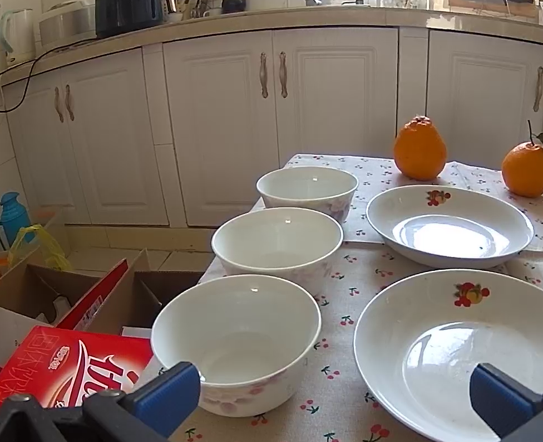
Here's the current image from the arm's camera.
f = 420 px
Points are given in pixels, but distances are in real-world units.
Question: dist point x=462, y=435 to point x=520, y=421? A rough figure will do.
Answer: Approximately 15 cm

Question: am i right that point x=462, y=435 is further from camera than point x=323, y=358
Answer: No

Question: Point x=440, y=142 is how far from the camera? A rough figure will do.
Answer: Approximately 56 cm

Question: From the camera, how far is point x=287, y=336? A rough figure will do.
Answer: Approximately 28 cm

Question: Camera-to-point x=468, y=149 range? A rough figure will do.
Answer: Approximately 116 cm

